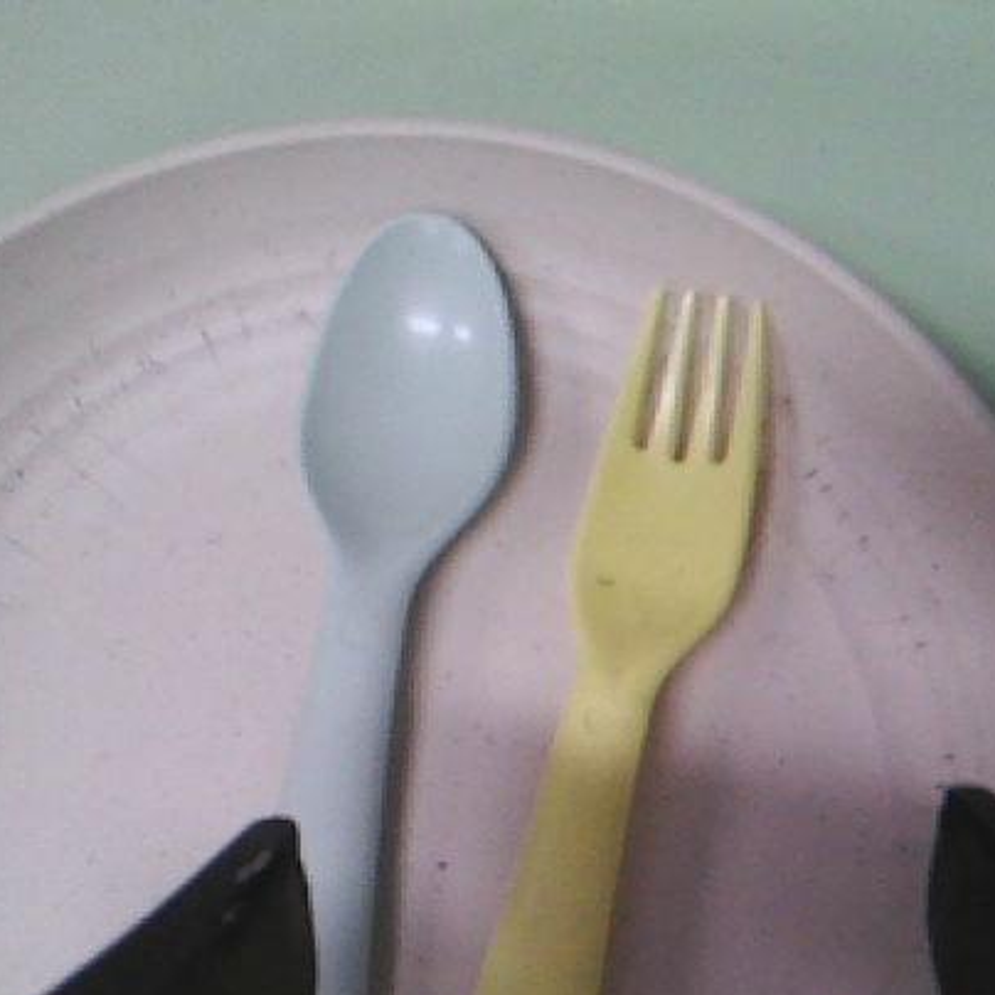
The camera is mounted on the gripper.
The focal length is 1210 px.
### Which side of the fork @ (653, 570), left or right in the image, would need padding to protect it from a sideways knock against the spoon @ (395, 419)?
Left

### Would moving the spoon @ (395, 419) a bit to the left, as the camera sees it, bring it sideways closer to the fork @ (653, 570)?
No

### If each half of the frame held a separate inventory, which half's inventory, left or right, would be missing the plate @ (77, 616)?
Right

